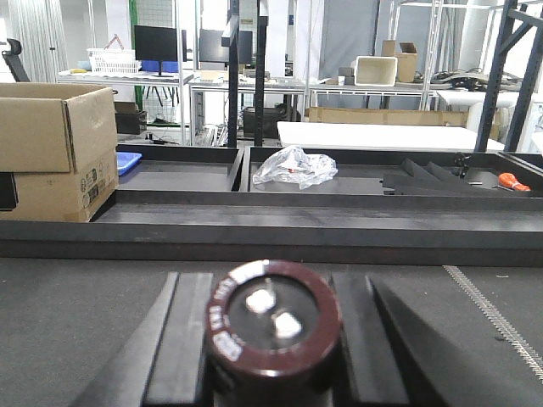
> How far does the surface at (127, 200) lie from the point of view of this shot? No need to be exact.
approximately 1.04 m
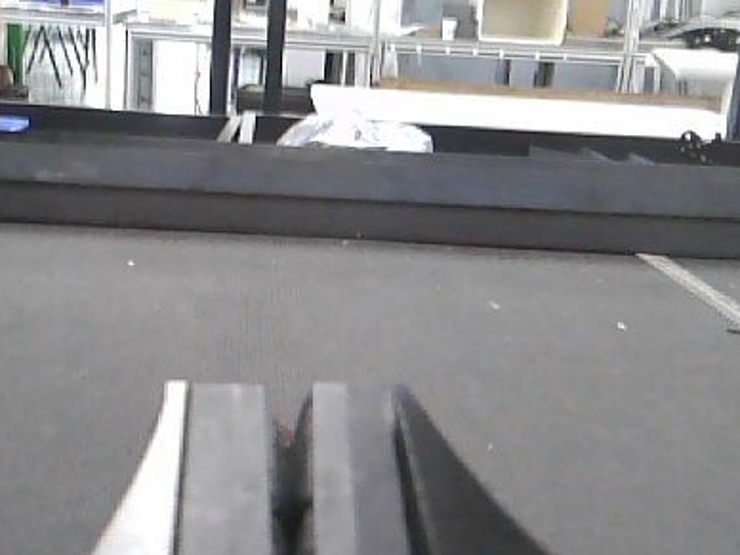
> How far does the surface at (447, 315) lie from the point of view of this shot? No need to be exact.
approximately 0.73 m
